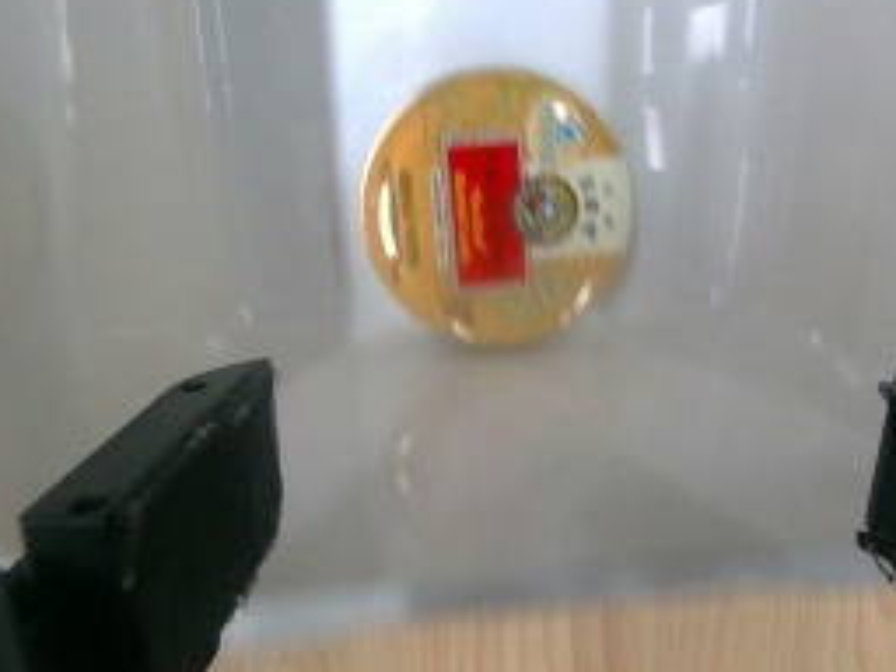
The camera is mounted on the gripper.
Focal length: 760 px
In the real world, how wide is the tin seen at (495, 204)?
approx. 7.2 centimeters
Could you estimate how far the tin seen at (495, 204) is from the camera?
approx. 19.9 centimeters
